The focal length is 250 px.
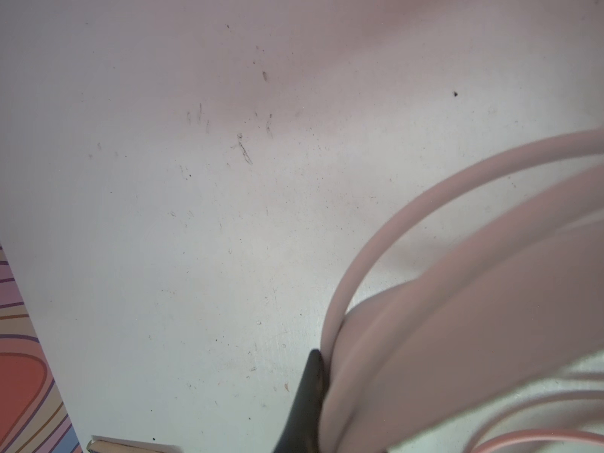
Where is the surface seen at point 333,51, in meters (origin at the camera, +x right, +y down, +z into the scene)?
(0.022, -0.108, 0.164)

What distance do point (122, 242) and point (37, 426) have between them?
32.0 centimetres

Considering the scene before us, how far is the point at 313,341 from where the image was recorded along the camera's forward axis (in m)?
0.22

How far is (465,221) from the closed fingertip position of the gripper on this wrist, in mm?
133

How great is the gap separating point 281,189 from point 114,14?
0.18 metres

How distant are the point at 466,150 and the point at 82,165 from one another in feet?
1.05

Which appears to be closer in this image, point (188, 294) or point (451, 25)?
point (451, 25)

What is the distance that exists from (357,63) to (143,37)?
6.53 inches

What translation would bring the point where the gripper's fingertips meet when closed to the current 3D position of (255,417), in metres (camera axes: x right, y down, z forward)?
(-0.054, 0.128, 0.165)

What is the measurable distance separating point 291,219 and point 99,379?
0.993 feet

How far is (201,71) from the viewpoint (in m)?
0.20

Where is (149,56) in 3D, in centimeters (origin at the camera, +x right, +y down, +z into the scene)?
(-11.6, -12.3, 20.6)

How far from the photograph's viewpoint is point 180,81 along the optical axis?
20.3 centimetres

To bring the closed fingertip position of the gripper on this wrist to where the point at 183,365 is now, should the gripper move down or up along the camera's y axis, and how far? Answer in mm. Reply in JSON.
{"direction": "down", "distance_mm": 82}

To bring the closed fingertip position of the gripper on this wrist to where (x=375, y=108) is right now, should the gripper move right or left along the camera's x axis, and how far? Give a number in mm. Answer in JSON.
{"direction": "right", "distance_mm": 40}

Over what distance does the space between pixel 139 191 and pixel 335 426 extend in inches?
9.60

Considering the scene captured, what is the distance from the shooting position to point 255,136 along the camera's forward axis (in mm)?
194

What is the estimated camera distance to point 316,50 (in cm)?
16.8

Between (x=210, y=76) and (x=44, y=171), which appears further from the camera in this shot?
(x=44, y=171)

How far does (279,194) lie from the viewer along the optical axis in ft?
0.65

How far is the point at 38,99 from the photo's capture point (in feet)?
0.82

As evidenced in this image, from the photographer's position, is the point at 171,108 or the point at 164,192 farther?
the point at 164,192

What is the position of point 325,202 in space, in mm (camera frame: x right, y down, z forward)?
(19, -17, 189)

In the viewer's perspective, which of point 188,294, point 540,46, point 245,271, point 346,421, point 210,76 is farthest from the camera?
point 188,294

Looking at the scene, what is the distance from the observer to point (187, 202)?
22.6 centimetres

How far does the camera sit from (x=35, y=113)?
25.4 cm

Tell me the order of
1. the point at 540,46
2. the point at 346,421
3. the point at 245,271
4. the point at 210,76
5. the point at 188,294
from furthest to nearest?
1. the point at 188,294
2. the point at 245,271
3. the point at 210,76
4. the point at 540,46
5. the point at 346,421
